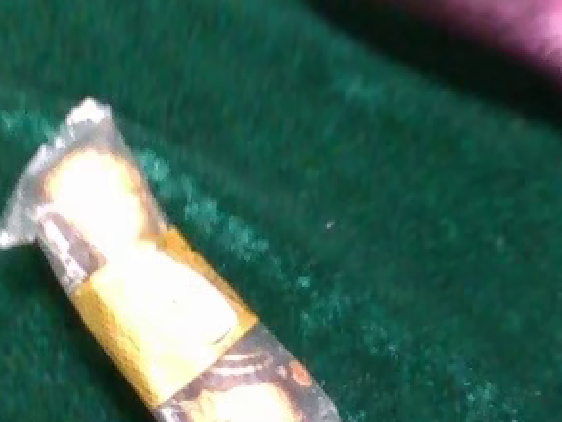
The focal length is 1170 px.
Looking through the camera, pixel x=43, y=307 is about 38 cm away.
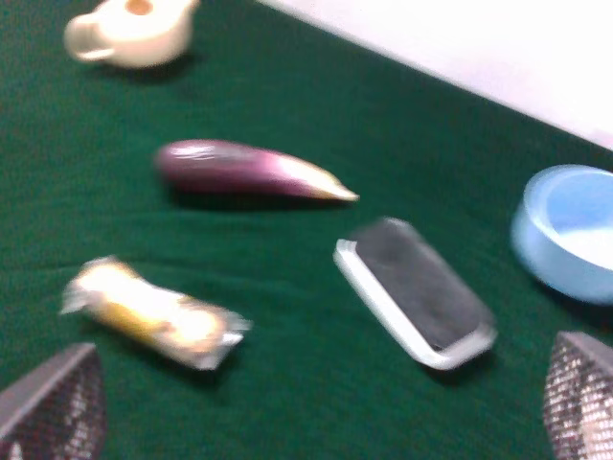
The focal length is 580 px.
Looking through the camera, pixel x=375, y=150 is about 59 cm away.
